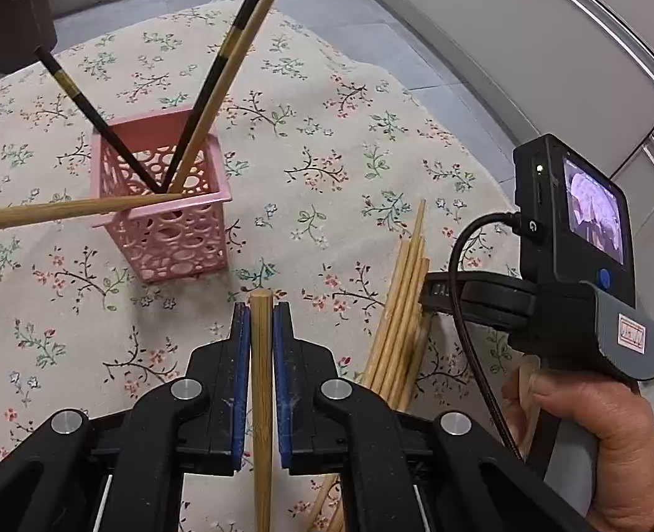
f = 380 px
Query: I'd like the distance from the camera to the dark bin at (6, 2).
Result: 18.9 inches.
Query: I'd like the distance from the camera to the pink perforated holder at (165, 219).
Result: 7.7 inches.
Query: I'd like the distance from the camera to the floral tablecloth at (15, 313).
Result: 8.9 inches.
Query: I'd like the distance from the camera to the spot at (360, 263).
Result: 11.9 inches.
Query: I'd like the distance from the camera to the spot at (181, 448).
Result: 2.6 inches.
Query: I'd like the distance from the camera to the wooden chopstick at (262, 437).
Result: 5.6 inches.
